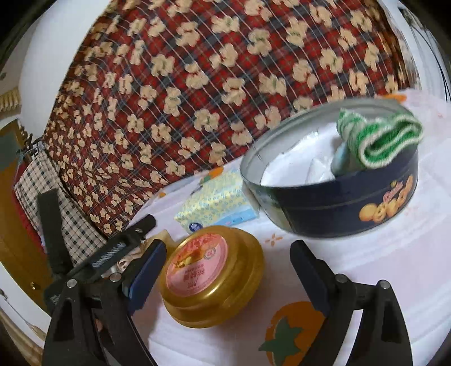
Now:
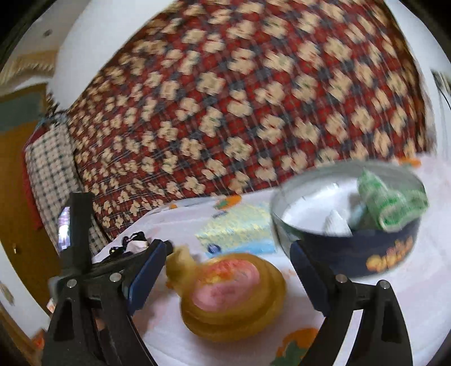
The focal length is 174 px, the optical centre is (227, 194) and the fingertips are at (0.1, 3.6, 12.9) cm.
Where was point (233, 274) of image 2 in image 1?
[203, 251]
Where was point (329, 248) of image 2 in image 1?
[313, 202]
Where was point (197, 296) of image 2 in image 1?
[171, 282]
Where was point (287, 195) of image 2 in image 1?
[263, 154]
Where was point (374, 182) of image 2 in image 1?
[353, 119]
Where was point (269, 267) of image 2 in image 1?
[241, 236]
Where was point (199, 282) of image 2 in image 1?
[173, 266]
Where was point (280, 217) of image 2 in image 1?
[254, 179]
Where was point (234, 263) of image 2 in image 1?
[205, 238]
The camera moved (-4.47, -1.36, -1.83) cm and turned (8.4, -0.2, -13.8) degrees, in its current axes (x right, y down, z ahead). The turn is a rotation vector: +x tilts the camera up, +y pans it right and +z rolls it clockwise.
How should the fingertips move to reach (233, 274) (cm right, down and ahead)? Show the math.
In image 1: (203, 251)
Lens distortion: small
Without the rotation = (203, 251) rotated by (-8.4, 0.2, 13.8) degrees = (185, 273)
Disparity in x = 185 - 233 = -48 px
Pixels from centre = 185 - 227 = -42 px
Depth = (focal length × move right - pixels from centre × move ahead) / disparity = (174 × (-4.47) - (-42) × (-1.83)) / (-48) = (-777.78 - 76.86) / (-48) = -854.64 / (-48) = 17.8 cm
Right of the camera ≈ 0.6 cm
Down from the camera ≈ 8.9 cm
Offset = (right, down, depth) - fingertips = (0.6, 8.9, 17.8) - (0.1, 3.6, 12.9) = (0.5, 5.3, 4.9) cm
Is that point where the fingertips would close? no
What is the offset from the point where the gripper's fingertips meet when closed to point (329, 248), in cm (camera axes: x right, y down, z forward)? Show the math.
In image 1: (313, 202)
Lens distortion: too large to triangulate
Depth by eye ≈ 15.2 cm
Right of the camera ≈ 10.6 cm
Down from the camera ≈ 5.7 cm
Offset = (right, down, depth) - fingertips = (10.6, 5.7, 15.2) - (0.1, 3.6, 12.9) = (10.5, 2.1, 2.3) cm
Is that point where the fingertips would close? no
